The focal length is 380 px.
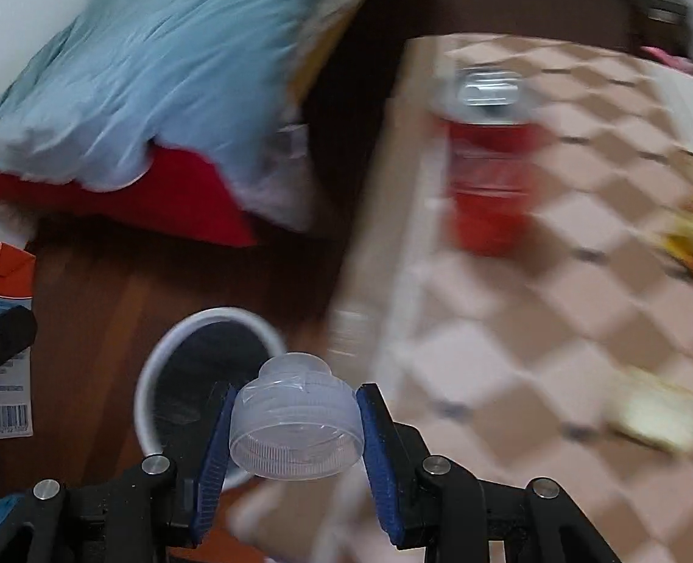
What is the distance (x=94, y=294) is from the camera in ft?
3.34

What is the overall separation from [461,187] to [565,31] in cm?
150.2

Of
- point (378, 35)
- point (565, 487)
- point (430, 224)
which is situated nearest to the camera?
point (565, 487)

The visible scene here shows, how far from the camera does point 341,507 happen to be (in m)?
0.20

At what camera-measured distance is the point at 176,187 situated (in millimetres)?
661

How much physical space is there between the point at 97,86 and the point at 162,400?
0.52m

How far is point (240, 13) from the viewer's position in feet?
1.32

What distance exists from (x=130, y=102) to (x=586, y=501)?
0.64m

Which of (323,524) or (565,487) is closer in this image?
(565,487)

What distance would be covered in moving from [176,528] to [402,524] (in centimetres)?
4.4

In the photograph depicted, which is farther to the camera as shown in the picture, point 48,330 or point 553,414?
point 48,330

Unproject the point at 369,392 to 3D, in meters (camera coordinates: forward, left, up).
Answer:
(0.110, -0.008, -0.033)

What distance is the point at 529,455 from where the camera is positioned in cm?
18.1

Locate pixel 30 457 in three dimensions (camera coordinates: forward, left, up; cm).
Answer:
(79.0, 99.8, -57.0)

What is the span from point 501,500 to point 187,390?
1.874ft

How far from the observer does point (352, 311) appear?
10.06 inches

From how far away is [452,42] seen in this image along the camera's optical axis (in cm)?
38.7

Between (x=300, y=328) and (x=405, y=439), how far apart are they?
2.258ft

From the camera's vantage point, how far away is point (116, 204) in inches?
31.89

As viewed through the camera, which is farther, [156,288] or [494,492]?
[156,288]

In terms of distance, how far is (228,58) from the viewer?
0.39 m

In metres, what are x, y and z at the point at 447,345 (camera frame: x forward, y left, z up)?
(0.227, -0.064, -0.039)

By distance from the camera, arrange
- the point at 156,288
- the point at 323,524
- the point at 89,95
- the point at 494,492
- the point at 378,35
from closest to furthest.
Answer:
the point at 494,492 < the point at 323,524 < the point at 89,95 < the point at 156,288 < the point at 378,35
